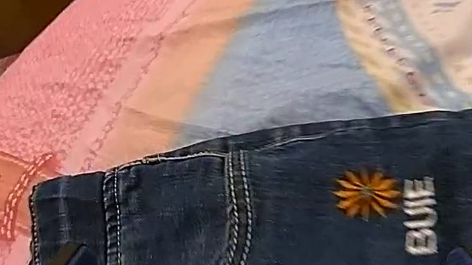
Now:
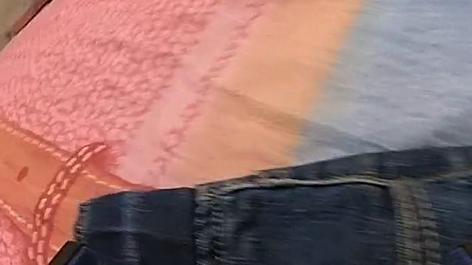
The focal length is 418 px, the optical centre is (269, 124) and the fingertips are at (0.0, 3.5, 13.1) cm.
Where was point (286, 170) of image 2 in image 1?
[161, 154]
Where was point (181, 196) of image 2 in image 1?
[96, 174]
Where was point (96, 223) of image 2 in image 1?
[42, 193]
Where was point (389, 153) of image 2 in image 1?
[231, 136]
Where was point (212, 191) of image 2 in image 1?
[114, 169]
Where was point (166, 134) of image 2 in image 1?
[92, 143]
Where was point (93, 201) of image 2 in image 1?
[42, 183]
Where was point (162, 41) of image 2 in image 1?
[90, 81]
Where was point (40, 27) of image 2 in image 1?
[6, 79]
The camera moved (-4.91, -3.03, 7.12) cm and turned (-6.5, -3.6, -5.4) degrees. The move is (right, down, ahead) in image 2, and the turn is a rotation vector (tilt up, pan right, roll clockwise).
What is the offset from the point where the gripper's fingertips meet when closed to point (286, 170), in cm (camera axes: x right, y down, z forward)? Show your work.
Same point in image 1: (161, 154)
Lens distortion: small
Corrected for the turn = (161, 154) rotated by (6.5, 3.6, 5.4) degrees = (189, 98)
Shift in x = 189 − 286 = -97 px
Pixels from centre = 189 − 269 = -80 px
Depth = (focal length × move right − pixels from centre × move ahead) / shift = (418 × (-4.91) − (-80) × 7.12) / (-97) = (-2052.38 − (-569.6)) / (-97) = -1482.78 / (-97) = 15.3 cm
Right of the camera = (x − centre x) × depth / focal length = (286 − 269) × 15.3 / 418 = 0.6 cm
Down from the camera = (y − centre y) × depth / focal length = (170 − 124) × 15.3 / 418 = 1.7 cm
Offset = (right, down, depth) − fingertips = (0.6, 1.7, 15.3) − (0.0, 3.5, 13.1) = (0.6, -1.8, 2.2) cm
Between the fingers? no
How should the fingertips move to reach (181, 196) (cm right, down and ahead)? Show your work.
Same point in image 1: (96, 174)
Lens distortion: noticeable, but triangulation still works here
Corrected for the turn = (96, 174) rotated by (6.5, 3.6, 5.4) degrees = (125, 111)
Shift in y = 111 − 196 = -85 px
Pixels from centre = 111 − 124 = -13 px
Depth = (focal length × move down − pixels from centre × move ahead) / shift = (418 × (-3.03) − (-13) × 7.12) / (-85) = (-1266.54 − (-92.56)) / (-85) = -1173.98 / (-85) = 13.8 cm
Right of the camera = (x − centre x) × depth / focal length = (181 − 269) × 13.8 / 418 = -2.9 cm
Down from the camera = (y − centre y) × depth / focal length = (196 − 124) × 13.8 / 418 = 2.4 cm
Offset = (right, down, depth) − fingertips = (-2.9, 2.4, 13.8) − (0.0, 3.5, 13.1) = (-2.9, -1.1, 0.7) cm
Between the fingers? maybe
